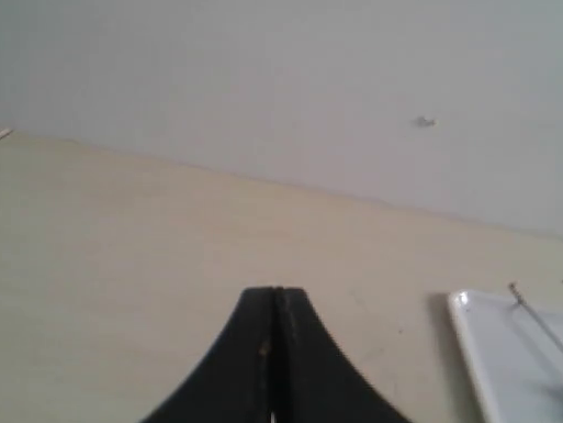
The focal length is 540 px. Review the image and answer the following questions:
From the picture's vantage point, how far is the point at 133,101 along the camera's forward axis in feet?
2.21

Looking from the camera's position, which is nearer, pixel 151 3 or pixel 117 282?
pixel 117 282

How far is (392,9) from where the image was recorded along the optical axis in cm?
60.4

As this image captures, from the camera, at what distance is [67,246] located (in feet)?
1.64

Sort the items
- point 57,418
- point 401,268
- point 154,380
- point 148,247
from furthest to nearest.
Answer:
point 401,268 → point 148,247 → point 154,380 → point 57,418

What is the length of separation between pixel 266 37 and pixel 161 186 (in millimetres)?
216

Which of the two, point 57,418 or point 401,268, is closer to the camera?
point 57,418

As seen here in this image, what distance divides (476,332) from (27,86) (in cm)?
58.9

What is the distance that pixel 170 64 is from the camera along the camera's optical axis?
2.131ft

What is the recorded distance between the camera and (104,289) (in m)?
0.46

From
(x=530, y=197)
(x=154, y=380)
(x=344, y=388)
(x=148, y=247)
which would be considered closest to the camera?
(x=344, y=388)

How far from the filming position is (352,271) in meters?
0.55

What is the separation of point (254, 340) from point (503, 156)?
2.147 feet

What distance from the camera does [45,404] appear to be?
0.35m

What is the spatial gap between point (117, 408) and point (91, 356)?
0.167 feet

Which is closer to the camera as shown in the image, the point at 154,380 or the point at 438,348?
the point at 154,380

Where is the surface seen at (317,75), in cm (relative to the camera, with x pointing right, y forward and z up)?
(4.4, 64.4, 16.4)

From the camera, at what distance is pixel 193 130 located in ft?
2.25

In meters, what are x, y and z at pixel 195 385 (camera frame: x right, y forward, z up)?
(-0.012, 0.079, -0.025)

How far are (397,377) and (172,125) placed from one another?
0.42 metres

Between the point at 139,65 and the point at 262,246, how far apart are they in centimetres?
27.9

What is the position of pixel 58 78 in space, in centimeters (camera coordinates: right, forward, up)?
(-27.9, 66.7, 16.6)

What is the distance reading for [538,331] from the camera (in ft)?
1.70
